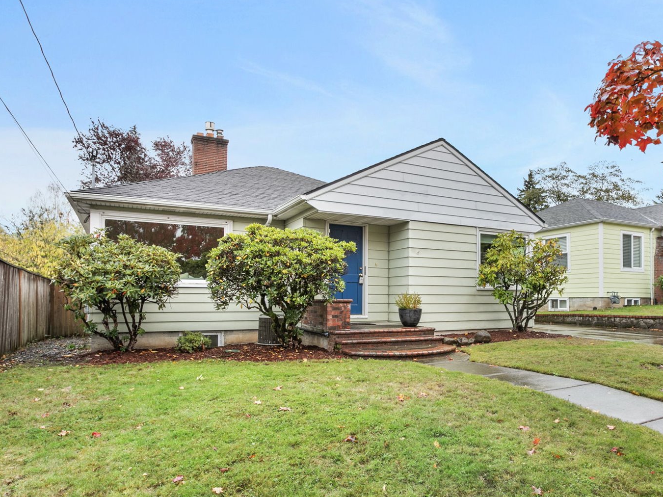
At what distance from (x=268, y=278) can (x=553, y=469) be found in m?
5.41

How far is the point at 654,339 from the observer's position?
8.90m

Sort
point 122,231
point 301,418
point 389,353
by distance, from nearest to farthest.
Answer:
point 301,418 < point 389,353 < point 122,231

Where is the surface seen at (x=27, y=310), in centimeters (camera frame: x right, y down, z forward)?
(-657, 137, 984)

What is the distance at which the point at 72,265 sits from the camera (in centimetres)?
733

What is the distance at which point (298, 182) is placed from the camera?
1305cm

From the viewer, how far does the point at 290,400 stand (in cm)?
427

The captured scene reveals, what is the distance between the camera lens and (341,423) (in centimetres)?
354

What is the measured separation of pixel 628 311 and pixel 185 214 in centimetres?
1469

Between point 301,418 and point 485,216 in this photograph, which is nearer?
point 301,418

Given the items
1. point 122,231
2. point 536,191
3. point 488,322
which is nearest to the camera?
point 122,231

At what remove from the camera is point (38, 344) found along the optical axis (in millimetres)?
10175

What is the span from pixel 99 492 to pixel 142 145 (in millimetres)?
23049

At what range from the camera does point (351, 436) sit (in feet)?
10.7

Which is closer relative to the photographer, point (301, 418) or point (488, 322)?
point (301, 418)

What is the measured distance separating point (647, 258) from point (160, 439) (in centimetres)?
1949

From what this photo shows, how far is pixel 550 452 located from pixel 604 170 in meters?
35.3

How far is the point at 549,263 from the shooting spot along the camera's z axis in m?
9.58

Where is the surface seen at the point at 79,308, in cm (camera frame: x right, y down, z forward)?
(-425, 104, 763)

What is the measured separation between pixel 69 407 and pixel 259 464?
2587 millimetres

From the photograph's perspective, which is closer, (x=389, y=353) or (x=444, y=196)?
(x=389, y=353)

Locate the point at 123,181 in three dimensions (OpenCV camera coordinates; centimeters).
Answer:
(-1036, -328, 2289)

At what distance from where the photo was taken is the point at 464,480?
8.56 ft
